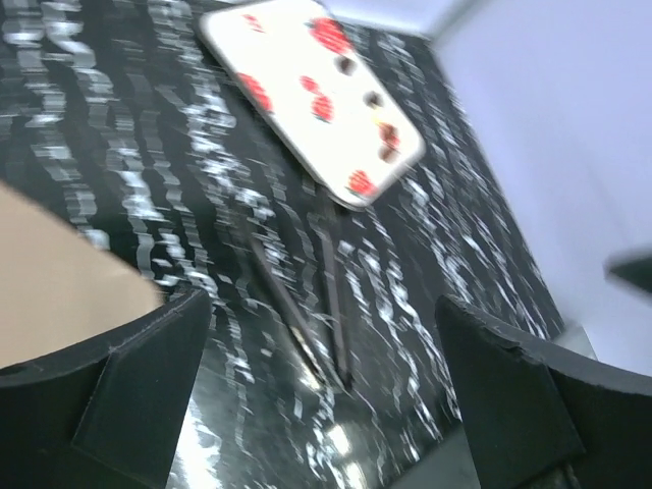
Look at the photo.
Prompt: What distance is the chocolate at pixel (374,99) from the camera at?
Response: 69.7 cm or so.

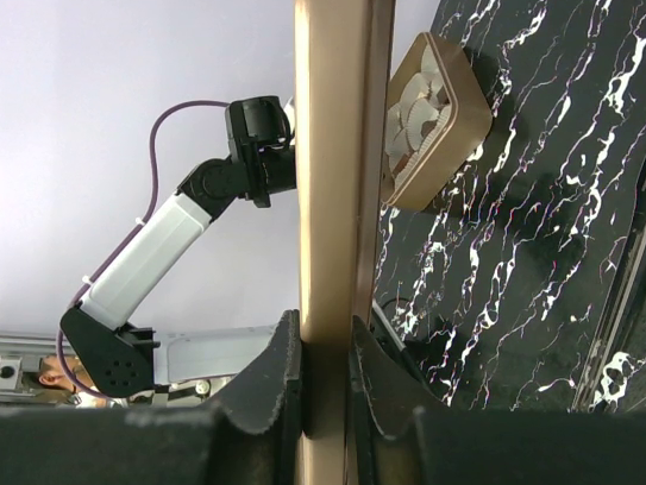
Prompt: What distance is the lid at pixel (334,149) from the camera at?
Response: 9.1 cm or so.

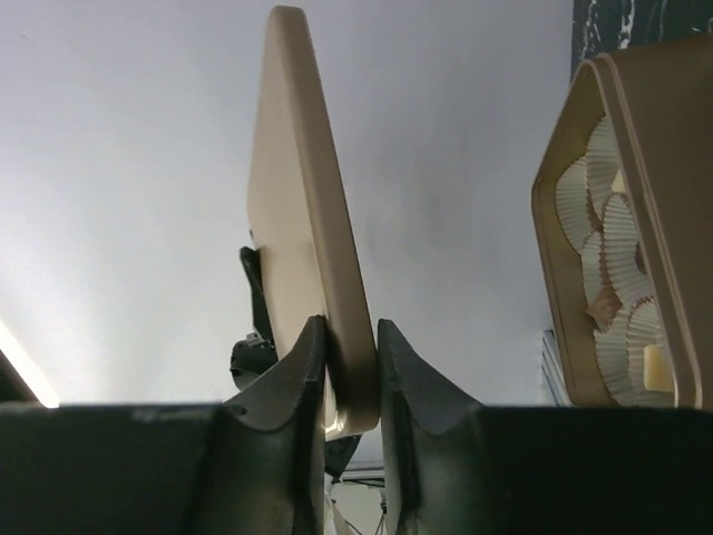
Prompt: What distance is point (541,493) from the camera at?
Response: 3.0 cm or so.

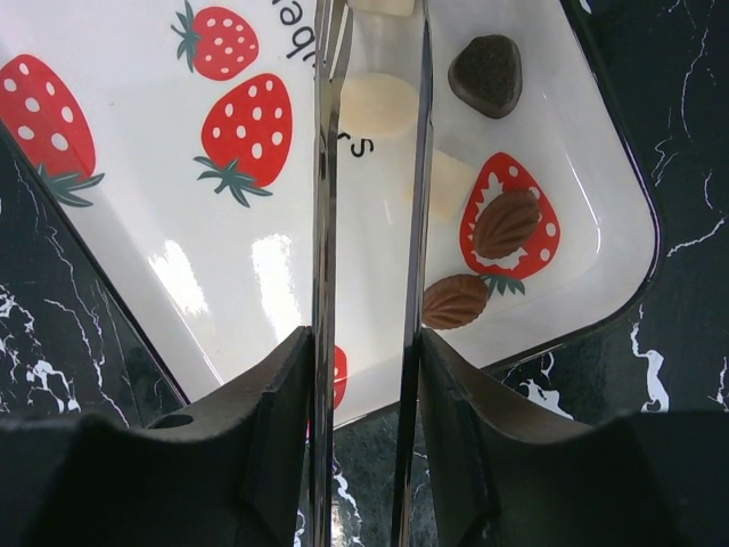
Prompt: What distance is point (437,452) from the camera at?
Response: 10.5 cm or so.

